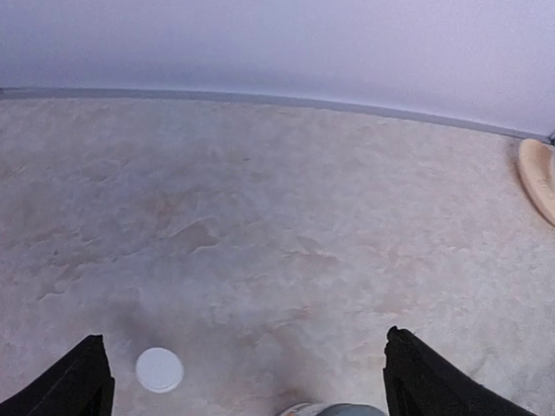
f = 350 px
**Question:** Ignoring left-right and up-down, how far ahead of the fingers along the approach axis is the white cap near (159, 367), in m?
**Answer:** 0.068 m.

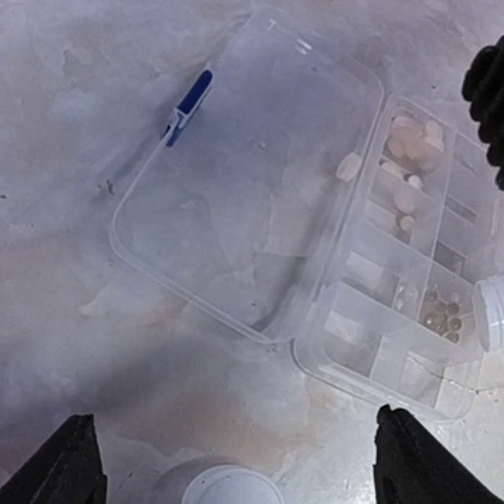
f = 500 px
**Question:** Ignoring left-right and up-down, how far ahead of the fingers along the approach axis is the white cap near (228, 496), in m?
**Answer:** 0.014 m.

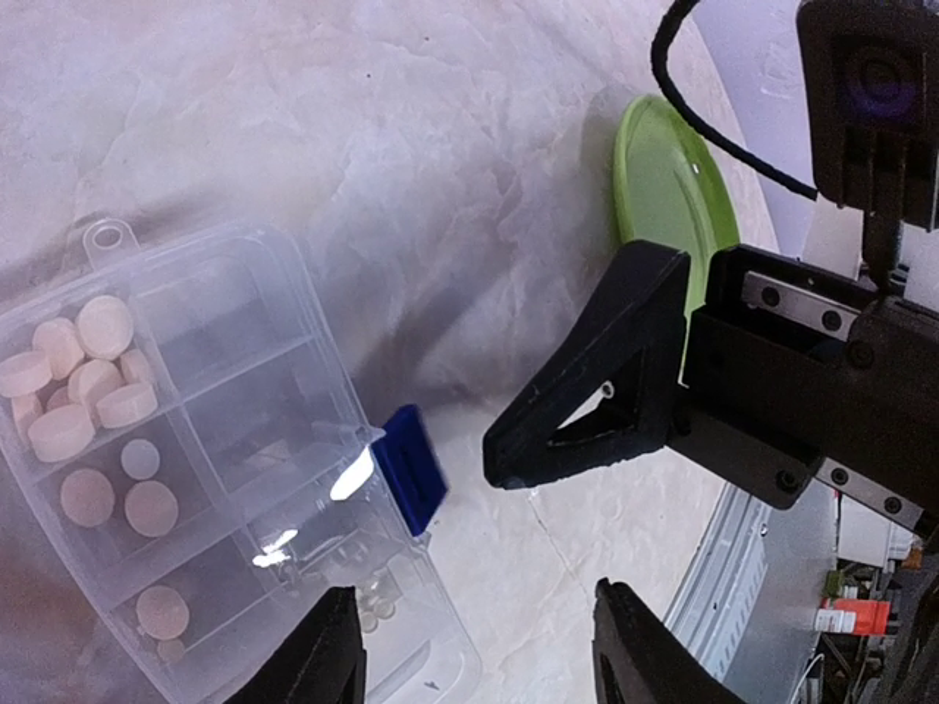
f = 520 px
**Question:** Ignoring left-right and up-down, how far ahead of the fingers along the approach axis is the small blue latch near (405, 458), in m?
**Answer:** 0.028 m.

